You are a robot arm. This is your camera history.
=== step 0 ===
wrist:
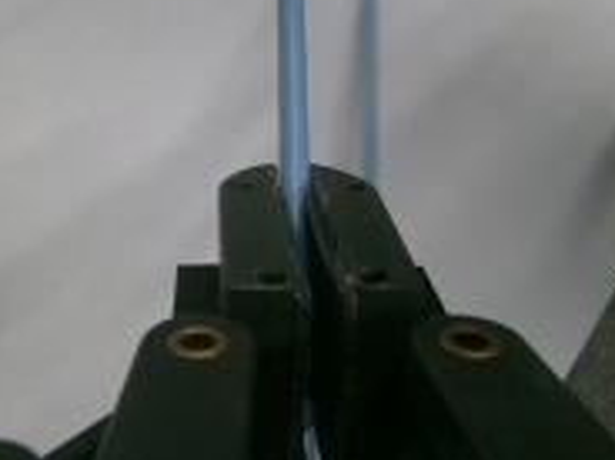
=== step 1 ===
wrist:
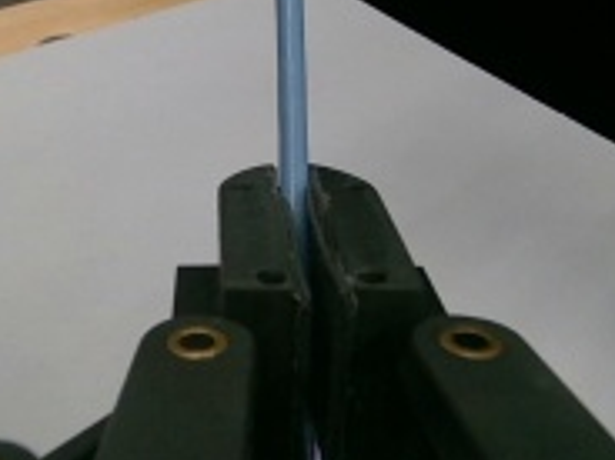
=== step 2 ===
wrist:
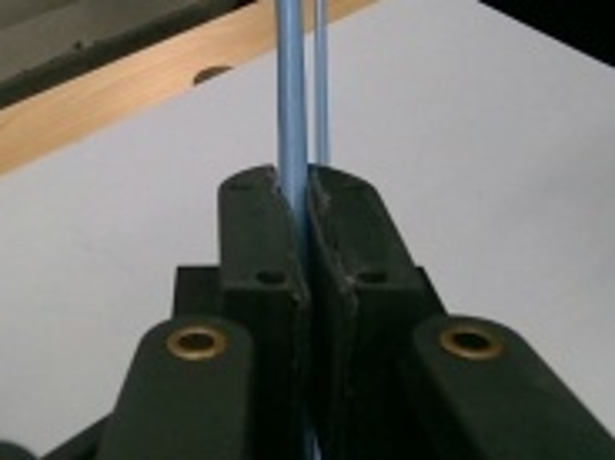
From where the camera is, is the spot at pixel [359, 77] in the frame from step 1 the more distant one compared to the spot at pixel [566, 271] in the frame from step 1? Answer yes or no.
Yes
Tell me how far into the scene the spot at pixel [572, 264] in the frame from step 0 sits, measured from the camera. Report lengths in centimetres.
24.4
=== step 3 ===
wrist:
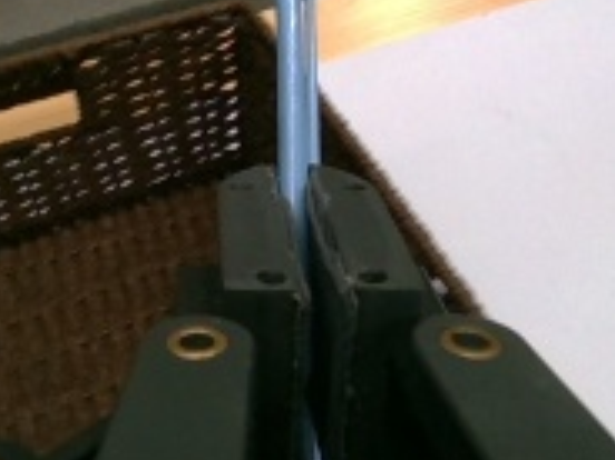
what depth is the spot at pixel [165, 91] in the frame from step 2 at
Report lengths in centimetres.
59.2
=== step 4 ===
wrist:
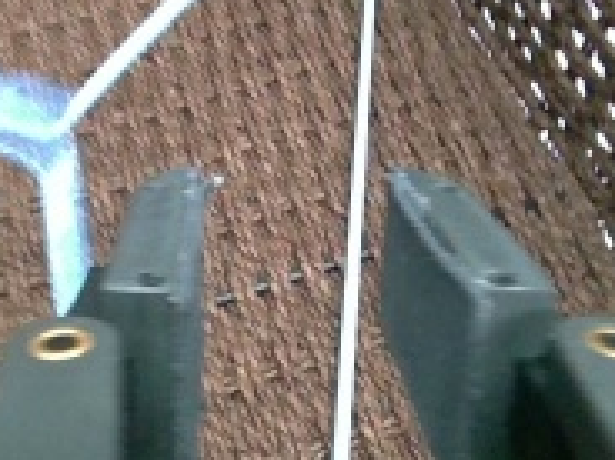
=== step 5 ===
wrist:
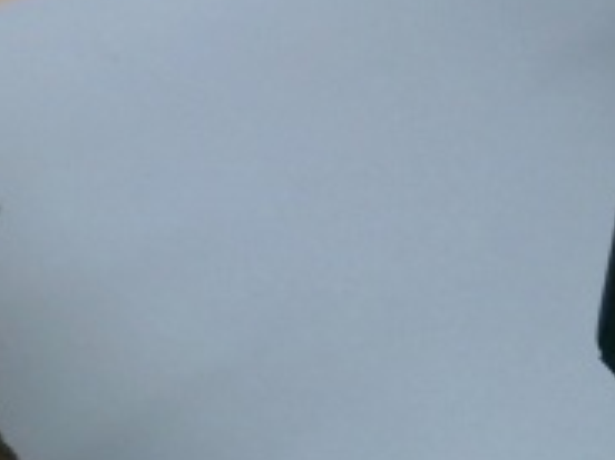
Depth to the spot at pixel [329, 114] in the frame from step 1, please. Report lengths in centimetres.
50.6
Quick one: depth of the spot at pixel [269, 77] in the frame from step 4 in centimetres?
26.7
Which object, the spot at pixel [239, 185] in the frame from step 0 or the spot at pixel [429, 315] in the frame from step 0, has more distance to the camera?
spot at pixel [239, 185] in the frame from step 0
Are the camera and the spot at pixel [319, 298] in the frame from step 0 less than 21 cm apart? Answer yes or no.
Yes
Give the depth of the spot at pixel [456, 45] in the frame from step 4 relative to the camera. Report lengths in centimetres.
28.3
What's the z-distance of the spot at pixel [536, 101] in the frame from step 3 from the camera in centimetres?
49.2
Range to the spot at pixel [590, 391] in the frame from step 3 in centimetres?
36.9
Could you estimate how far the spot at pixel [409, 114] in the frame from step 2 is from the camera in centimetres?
56.3
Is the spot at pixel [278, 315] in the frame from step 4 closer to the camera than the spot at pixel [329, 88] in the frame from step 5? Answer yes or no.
Yes
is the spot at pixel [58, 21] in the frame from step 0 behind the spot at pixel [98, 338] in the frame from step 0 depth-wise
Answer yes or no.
Yes
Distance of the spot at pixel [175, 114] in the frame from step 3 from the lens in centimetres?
38.6
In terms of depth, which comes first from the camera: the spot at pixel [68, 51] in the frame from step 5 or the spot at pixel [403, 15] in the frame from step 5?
spot at pixel [68, 51] in the frame from step 5
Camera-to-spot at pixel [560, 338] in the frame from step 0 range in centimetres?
22.7
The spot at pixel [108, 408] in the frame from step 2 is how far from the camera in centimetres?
37.5
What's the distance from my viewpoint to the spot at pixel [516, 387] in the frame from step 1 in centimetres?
6.9
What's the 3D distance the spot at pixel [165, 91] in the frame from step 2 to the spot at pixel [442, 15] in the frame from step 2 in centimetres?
26.4
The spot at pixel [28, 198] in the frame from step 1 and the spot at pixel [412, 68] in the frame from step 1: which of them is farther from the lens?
spot at pixel [412, 68] in the frame from step 1
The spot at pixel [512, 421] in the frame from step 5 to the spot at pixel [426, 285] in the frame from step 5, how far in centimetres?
6.7
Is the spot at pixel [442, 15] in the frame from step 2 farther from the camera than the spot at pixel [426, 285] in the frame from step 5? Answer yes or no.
Yes
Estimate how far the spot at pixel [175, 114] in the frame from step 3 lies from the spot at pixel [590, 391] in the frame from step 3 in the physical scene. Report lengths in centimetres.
24.8
